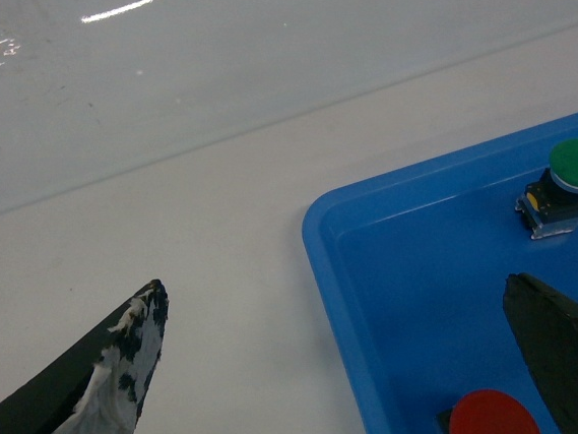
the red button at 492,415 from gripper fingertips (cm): 13.8
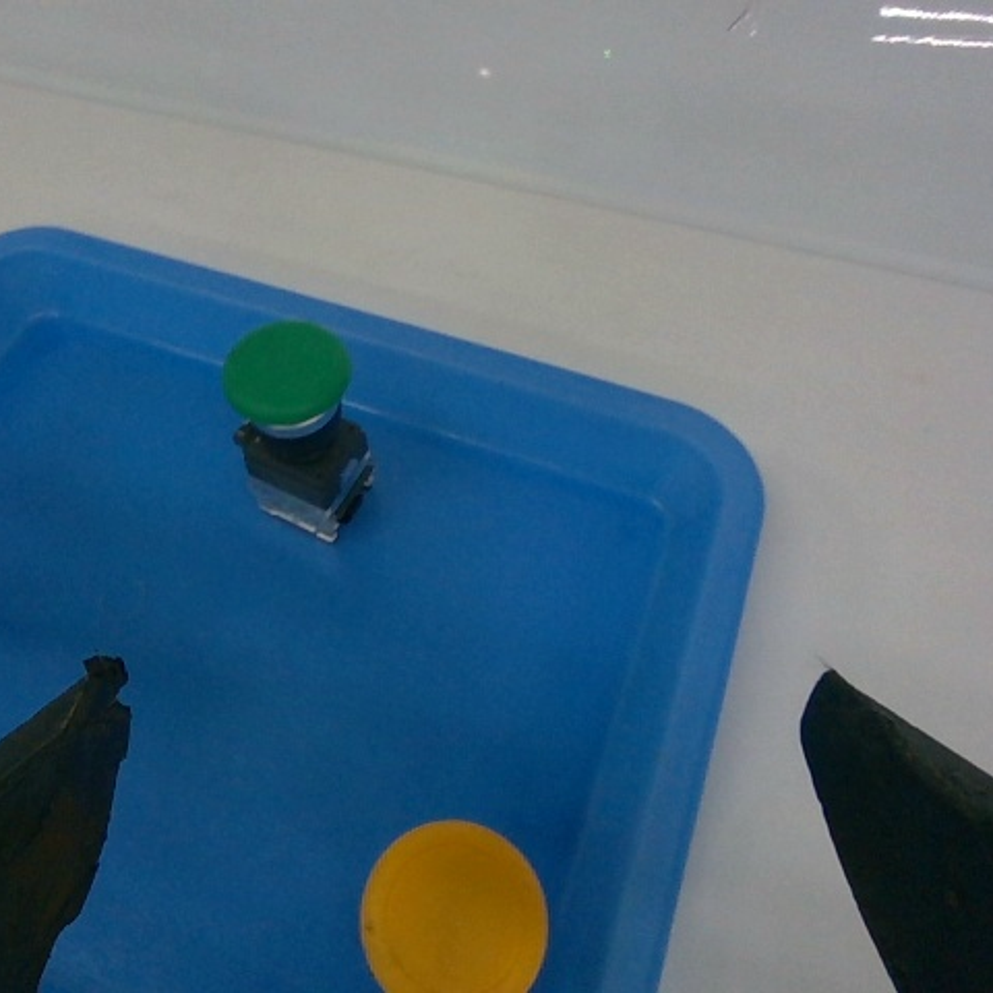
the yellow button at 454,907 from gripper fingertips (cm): 9.1
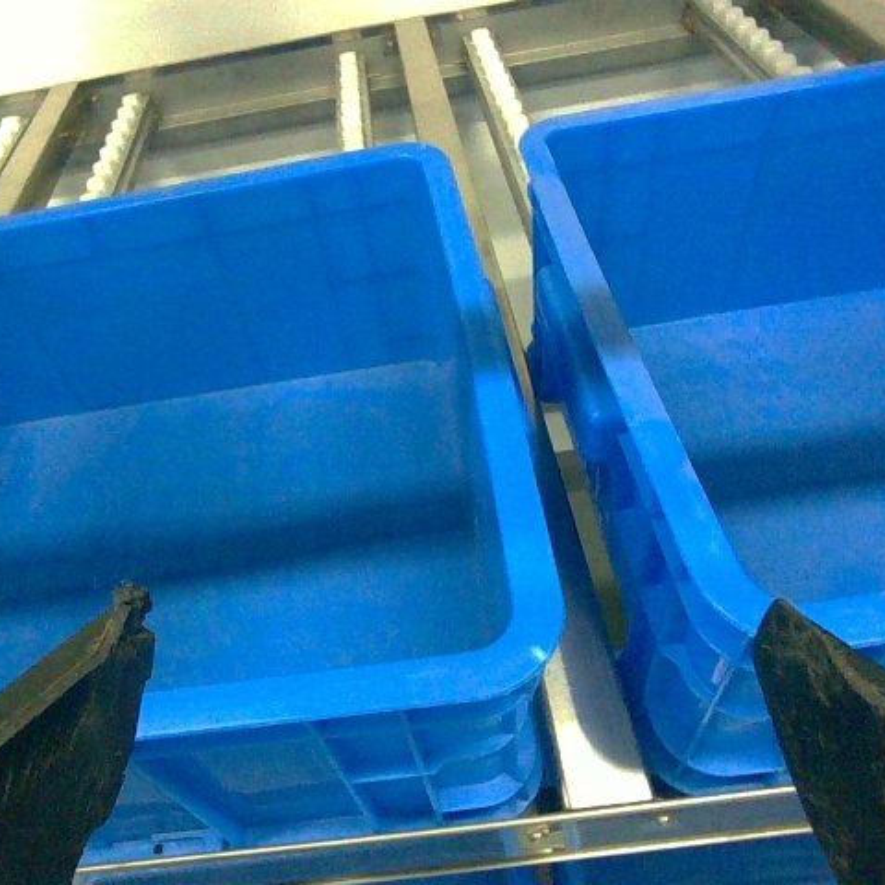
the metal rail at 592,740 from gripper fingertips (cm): 27.8
